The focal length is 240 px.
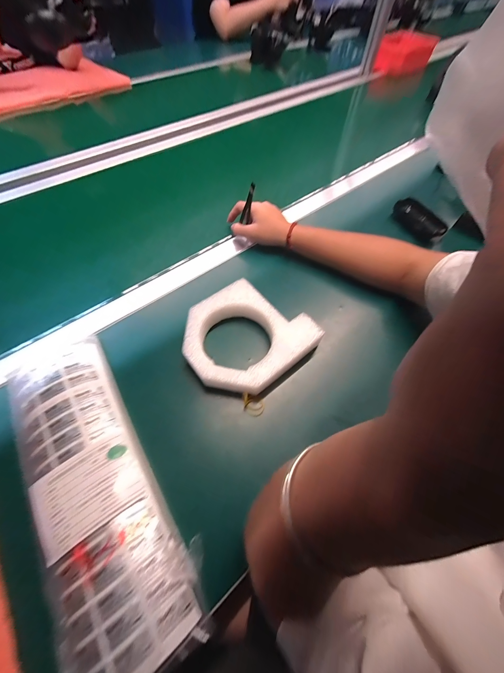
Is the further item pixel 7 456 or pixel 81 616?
pixel 7 456

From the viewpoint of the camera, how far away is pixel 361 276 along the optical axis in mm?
410

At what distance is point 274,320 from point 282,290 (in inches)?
5.52

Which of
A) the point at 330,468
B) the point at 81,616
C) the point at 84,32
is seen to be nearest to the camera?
the point at 330,468

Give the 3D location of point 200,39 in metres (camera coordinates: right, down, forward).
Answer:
(-0.273, -1.584, 1.297)

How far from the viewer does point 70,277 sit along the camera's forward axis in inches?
28.56

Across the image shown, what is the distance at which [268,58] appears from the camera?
1.041 metres

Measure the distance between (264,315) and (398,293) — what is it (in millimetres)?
226

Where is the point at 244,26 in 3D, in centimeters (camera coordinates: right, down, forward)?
(-3.8, -148.7, 116.8)

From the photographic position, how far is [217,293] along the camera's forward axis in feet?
1.160

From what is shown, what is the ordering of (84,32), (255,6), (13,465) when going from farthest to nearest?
(255,6), (84,32), (13,465)

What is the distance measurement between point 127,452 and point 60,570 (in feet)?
0.337

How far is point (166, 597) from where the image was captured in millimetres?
209

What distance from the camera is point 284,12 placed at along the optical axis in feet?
3.748

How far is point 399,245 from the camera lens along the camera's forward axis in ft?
1.220

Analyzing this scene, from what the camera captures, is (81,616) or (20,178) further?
(20,178)

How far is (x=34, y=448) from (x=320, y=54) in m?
1.853

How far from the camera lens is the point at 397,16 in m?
1.370

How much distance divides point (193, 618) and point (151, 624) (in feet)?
0.116

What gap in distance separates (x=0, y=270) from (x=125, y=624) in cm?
77.8

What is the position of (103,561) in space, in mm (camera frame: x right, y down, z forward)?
(-132, 200, 217)

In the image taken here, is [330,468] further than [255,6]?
No

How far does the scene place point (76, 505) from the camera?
0.767 ft
